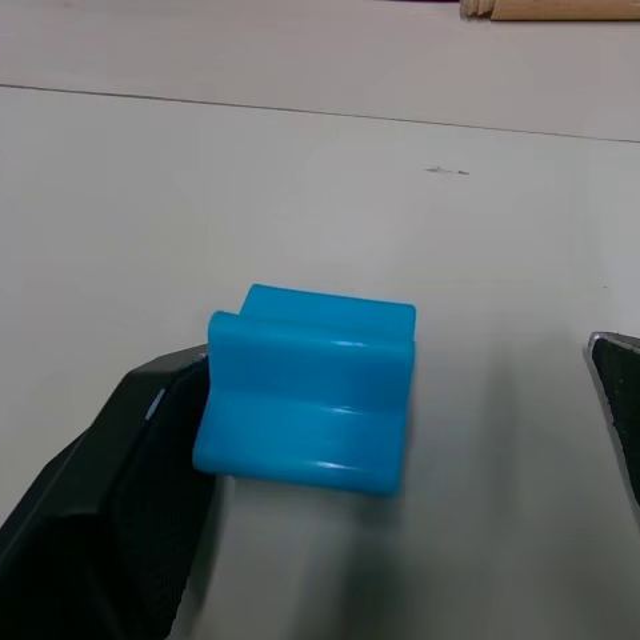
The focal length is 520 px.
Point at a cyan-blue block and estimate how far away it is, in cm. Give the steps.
Pixel: (306, 390)
Edge pixels: (210, 375), (410, 401)
Apparent size = √((410 - 210)² + (401 - 375)²) = 202 px
Actual size ≈ 3.0 cm
Distance = focal length · actual size / apparent size = 520 · 3.0 / 202 = 7.7 cm
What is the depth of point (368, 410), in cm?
7.9
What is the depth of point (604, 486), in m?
0.091
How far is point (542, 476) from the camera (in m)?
0.092
